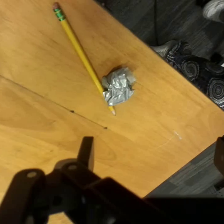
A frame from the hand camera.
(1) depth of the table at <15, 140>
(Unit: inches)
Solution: Approximately 14.3 inches
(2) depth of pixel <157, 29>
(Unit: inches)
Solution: Approximately 48.8 inches
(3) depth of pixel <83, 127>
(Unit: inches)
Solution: Approximately 14.7 inches
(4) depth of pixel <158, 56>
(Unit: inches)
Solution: Approximately 12.6 inches
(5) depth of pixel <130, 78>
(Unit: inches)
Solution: Approximately 12.1 inches
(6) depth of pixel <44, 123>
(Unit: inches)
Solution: Approximately 13.9 inches
